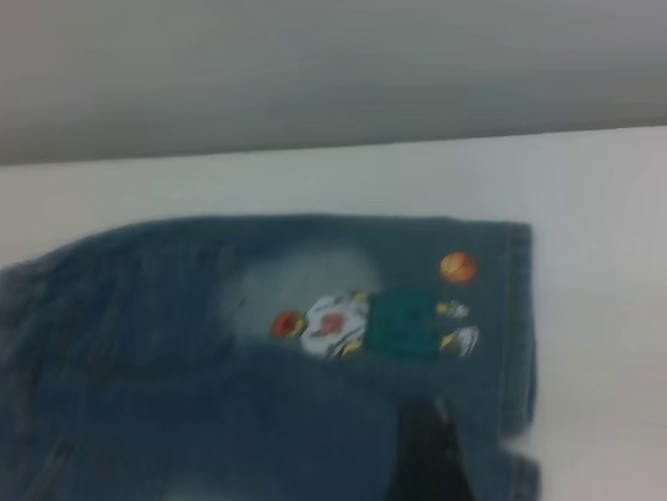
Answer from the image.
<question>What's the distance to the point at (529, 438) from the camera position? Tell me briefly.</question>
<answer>47.5 cm.</answer>
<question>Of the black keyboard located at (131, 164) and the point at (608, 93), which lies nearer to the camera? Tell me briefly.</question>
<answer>There isn't a black keyboard in this view.</answer>
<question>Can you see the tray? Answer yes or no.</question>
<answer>no</answer>
